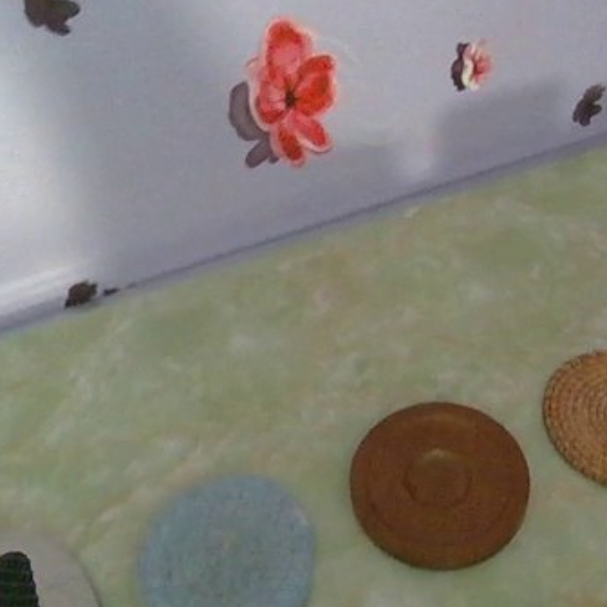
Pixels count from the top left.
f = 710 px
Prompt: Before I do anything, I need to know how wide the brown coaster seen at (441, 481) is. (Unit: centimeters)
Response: 10.6

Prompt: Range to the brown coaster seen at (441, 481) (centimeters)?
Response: 43.3

